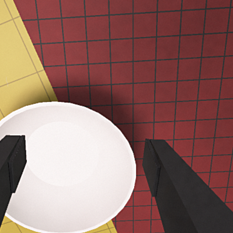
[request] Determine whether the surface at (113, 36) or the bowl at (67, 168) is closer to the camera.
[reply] The surface at (113, 36) is in front.
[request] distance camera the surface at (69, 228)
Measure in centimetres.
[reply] 26.7 cm.
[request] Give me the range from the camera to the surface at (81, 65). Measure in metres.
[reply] Its depth is about 0.245 m.
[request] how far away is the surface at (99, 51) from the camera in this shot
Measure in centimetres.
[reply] I'd estimate 24.2 cm.
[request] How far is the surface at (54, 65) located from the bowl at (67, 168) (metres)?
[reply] Around 0.102 m.
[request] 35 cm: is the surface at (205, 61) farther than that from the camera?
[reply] No.
